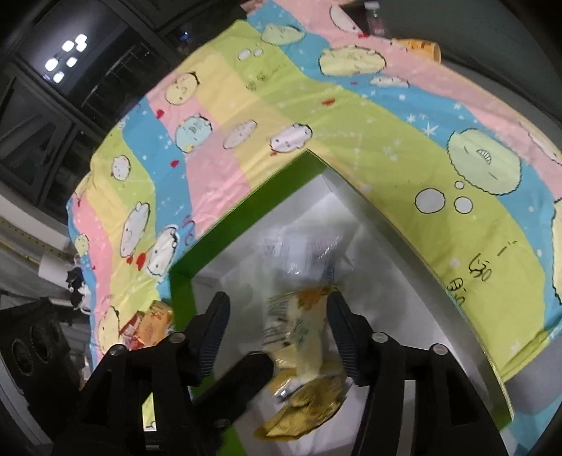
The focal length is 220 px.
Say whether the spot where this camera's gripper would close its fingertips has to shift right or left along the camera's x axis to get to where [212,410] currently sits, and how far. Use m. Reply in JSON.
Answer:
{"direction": "left", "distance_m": 0.027}

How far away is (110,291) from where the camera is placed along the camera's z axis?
1.457 ft

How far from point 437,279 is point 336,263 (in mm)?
112

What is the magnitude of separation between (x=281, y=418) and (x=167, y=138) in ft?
2.02

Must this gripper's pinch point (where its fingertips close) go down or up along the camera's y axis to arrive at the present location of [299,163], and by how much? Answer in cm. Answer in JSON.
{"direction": "up", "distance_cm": 10.8}

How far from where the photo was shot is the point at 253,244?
0.25 m

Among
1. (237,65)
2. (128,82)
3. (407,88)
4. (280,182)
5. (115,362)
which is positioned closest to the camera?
(115,362)

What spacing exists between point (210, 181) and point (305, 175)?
0.23 meters

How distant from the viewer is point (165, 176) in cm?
50.3

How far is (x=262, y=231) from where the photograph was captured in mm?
238

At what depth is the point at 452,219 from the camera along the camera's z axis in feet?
0.53

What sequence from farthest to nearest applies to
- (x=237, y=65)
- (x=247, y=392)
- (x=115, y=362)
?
1. (x=237, y=65)
2. (x=247, y=392)
3. (x=115, y=362)

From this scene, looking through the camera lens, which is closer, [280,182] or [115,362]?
[115,362]

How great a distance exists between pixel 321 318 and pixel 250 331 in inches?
3.84

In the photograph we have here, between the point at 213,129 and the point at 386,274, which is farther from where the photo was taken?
the point at 213,129

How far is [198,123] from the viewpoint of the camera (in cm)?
46.8

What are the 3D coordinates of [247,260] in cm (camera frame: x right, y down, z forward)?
(-3.8, 2.5, 25.7)

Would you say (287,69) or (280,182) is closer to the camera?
(280,182)

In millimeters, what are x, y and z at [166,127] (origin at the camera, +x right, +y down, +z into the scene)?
(-300, -300, 464)

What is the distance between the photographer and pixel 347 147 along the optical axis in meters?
0.26

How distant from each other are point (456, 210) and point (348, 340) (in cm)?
18.5

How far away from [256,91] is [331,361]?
54.3 cm

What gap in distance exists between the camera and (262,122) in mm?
377

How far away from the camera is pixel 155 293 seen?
336 mm

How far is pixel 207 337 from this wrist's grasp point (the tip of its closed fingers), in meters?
0.06

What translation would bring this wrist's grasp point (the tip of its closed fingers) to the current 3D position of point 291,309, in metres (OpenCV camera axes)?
(0.009, 0.018, 0.035)

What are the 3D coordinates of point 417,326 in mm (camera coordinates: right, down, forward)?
(113, 70, 140)
